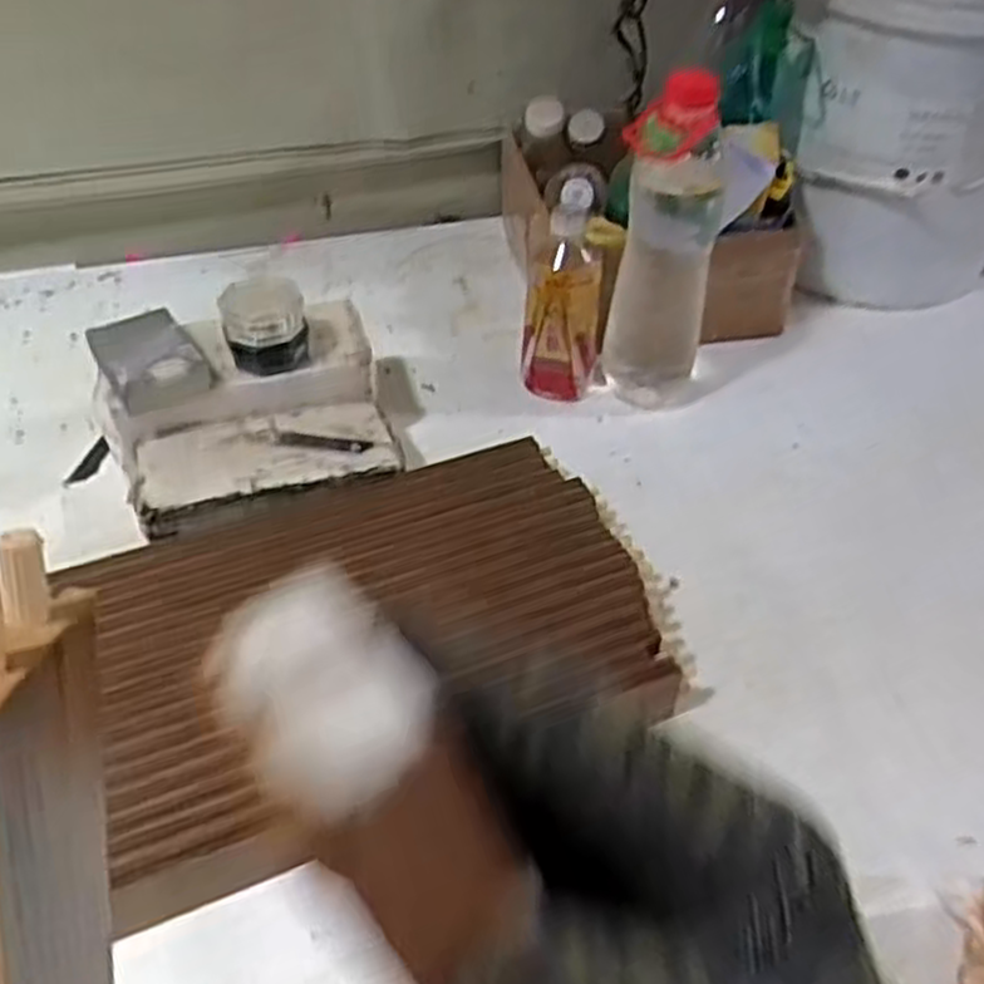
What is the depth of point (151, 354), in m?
0.80
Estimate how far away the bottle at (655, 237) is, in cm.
85.8
